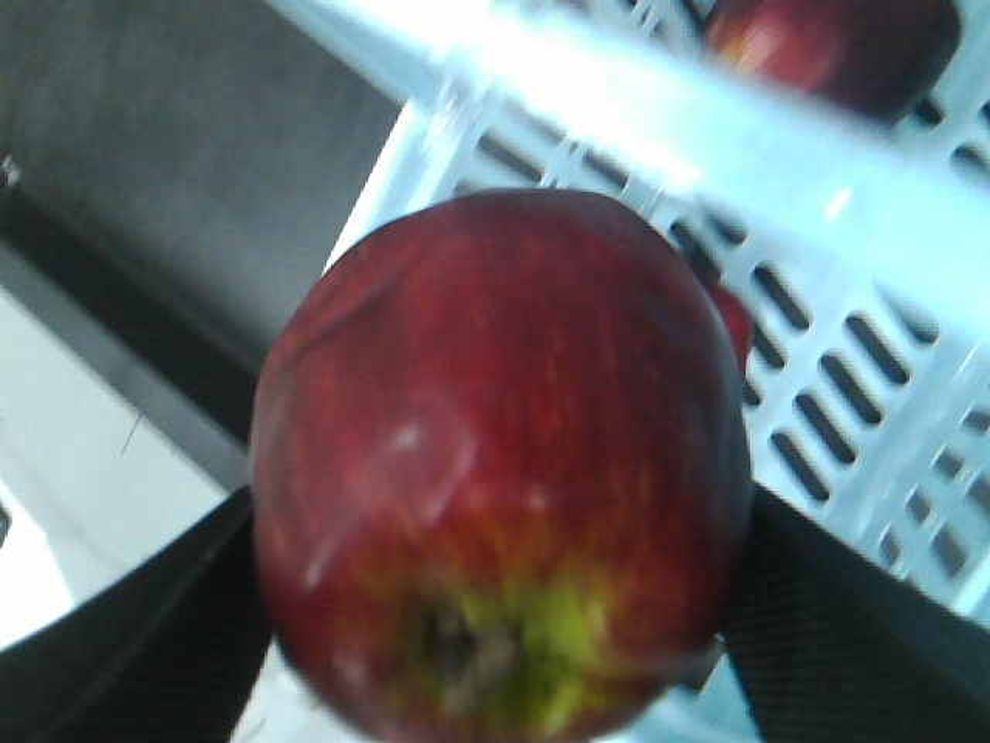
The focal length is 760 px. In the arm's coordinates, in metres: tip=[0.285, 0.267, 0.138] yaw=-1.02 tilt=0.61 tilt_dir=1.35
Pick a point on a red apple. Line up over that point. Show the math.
Red apple: at (495, 466)
Spot straight below the gripper: (496, 535)
Error right in the picture ≈ 0.017 m
Error up in the picture ≈ 0.016 m
Picture right, in the arm's axes = (cos(yaw), sin(yaw)) = (cos(-1.02), sin(-1.02)) = (0.523, -0.852)
Picture up, in the arm's axes = (-sin(yaw), cos(yaw)) = (0.852, 0.523)
Move = error right * picture right + error up * picture up = 0.017 * (0.523, -0.852) + 0.016 * (0.852, 0.523) = (0.023, -0.006) m
Target = tip + move = (0.285, 0.267) + (0.023, -0.006) = (0.308, 0.261) m
Length of the move = sqrt(0.023^2 + (-0.006)^2) = 0.024 m
Lined up before the move (within 0.02 m)? 0.024 >= 0.02, so no
